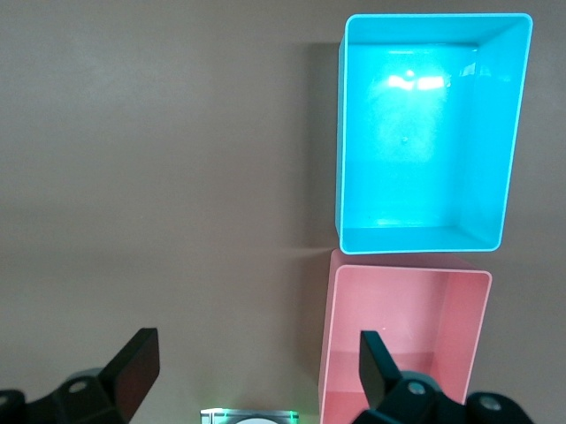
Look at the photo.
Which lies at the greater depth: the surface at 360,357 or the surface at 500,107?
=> The surface at 500,107
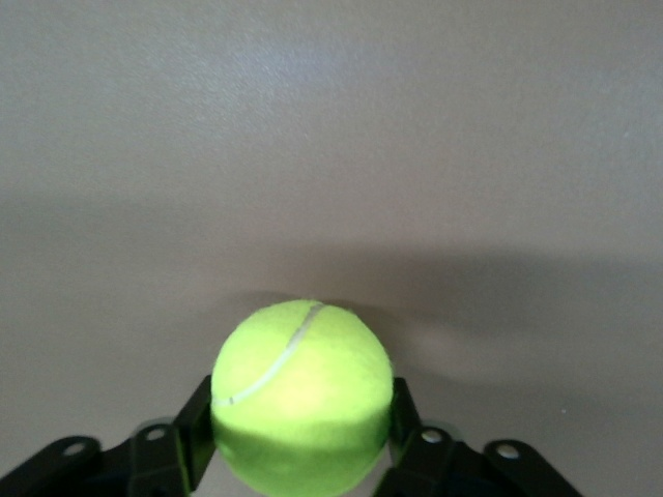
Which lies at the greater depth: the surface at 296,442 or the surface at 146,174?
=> The surface at 146,174
